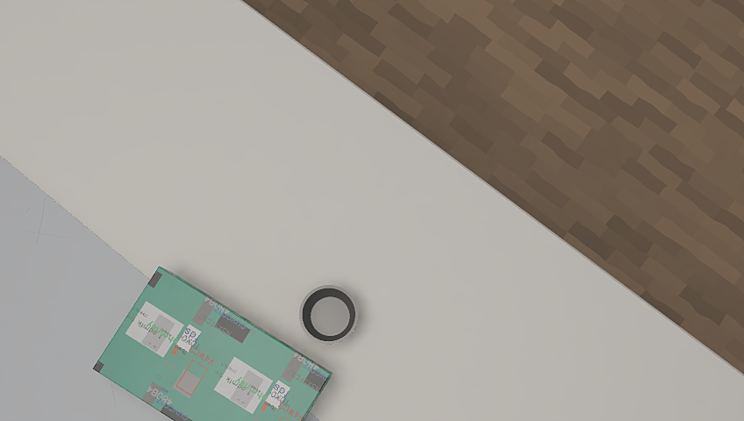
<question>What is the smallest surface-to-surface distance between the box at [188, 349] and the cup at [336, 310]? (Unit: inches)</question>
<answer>~0.6 inches</answer>
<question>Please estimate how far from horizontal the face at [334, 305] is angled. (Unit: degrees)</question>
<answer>~0°</answer>
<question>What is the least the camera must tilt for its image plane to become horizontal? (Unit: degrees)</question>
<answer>~8°</answer>
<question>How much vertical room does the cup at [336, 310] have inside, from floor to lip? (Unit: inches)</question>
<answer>~1.2 inches</answer>
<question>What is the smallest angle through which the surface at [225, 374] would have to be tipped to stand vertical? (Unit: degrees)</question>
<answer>~90°</answer>
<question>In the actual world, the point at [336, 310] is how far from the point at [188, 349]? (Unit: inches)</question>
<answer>~5.2 inches</answer>
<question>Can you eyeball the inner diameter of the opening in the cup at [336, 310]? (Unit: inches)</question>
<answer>~1.7 inches</answer>
